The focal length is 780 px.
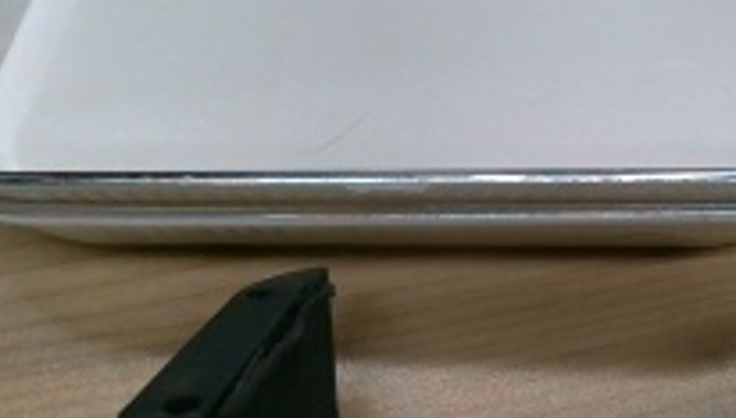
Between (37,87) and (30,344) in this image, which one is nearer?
(30,344)

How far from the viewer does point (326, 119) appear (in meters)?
0.133

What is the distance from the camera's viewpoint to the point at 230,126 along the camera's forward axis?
134mm

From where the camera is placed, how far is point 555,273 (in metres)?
0.115

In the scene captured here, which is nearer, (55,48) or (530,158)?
(530,158)

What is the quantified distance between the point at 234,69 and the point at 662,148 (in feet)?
0.242

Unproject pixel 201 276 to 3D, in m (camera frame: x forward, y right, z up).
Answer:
(0.122, -0.024, -0.010)

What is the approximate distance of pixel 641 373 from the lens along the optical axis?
104mm

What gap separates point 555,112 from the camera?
128 mm

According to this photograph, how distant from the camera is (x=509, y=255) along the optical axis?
0.386 feet

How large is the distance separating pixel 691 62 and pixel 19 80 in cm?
11.5

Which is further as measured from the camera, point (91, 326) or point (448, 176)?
point (91, 326)

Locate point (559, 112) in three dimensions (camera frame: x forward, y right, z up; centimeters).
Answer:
(12.8, 3.2, 1.6)

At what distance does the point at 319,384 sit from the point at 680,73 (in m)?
0.085

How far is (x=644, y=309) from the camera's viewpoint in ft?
0.359

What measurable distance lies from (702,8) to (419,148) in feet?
0.196

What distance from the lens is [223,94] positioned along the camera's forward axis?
139mm

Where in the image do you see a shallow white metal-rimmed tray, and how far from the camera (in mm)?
[426, 12], 145 mm
